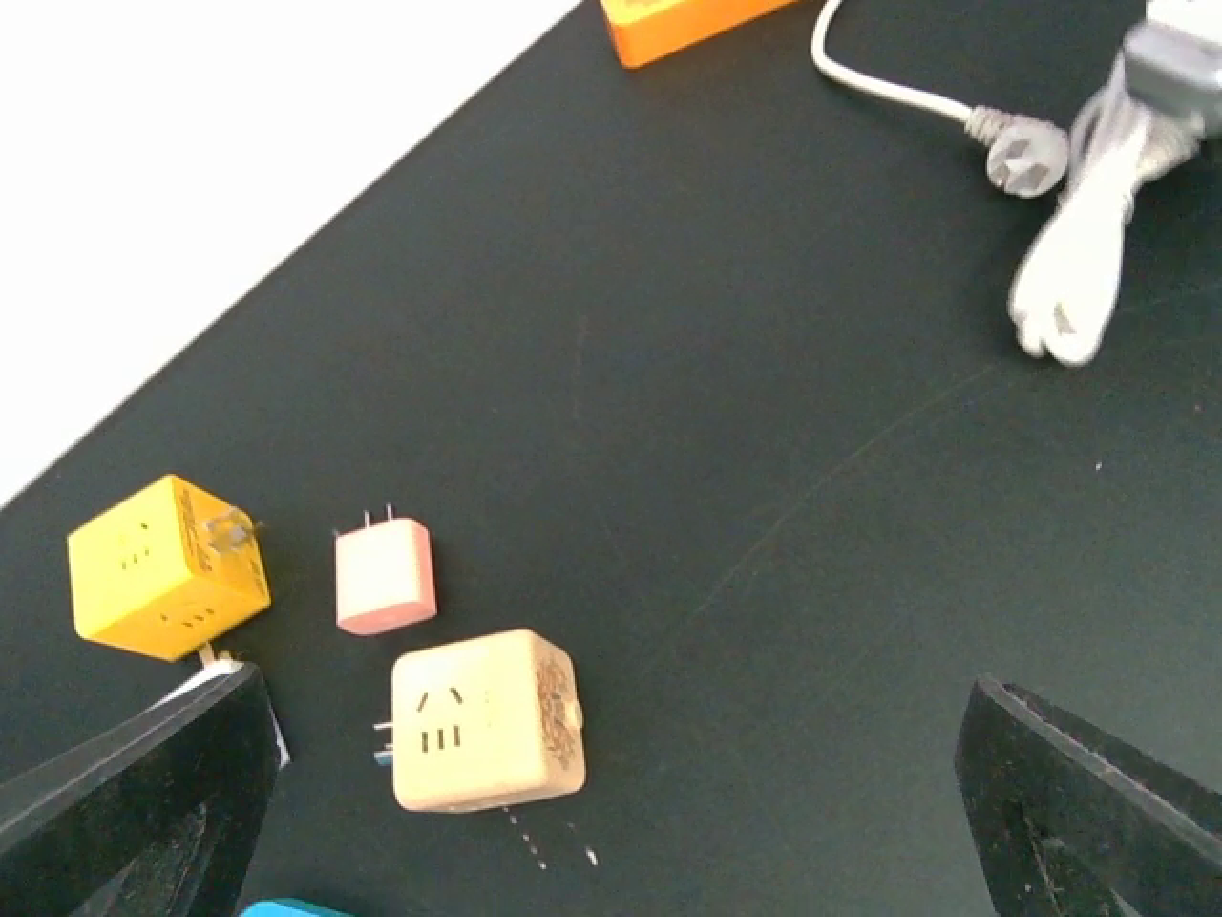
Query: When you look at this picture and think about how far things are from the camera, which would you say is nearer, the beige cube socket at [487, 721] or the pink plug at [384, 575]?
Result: The beige cube socket
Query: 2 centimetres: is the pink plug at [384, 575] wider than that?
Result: Yes
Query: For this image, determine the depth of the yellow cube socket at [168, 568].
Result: About 33.3 centimetres
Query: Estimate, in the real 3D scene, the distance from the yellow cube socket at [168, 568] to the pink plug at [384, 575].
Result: About 9.6 centimetres
